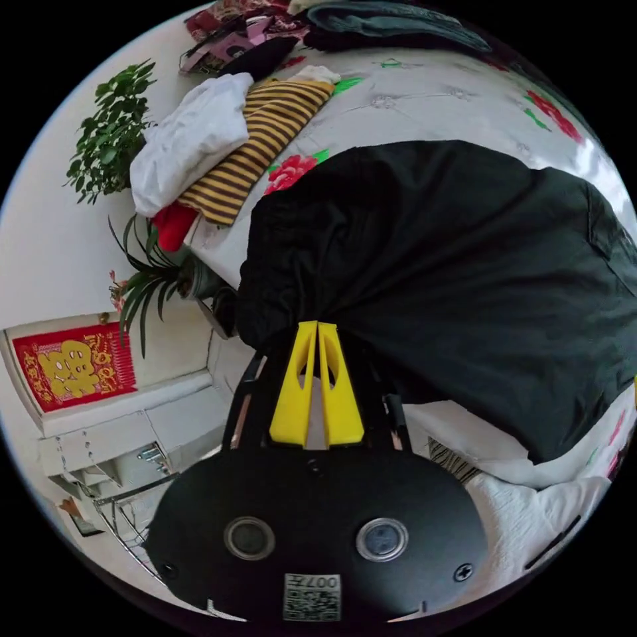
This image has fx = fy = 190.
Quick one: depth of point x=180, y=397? 1.65 m, roughly.
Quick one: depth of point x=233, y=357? 1.70 m, roughly.
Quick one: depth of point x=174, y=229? 0.29 m, roughly.
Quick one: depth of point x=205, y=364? 2.02 m, roughly.
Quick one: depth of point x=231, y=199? 0.22 m, roughly.
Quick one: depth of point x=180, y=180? 0.19 m, roughly.
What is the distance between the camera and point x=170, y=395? Around 1.55 m.
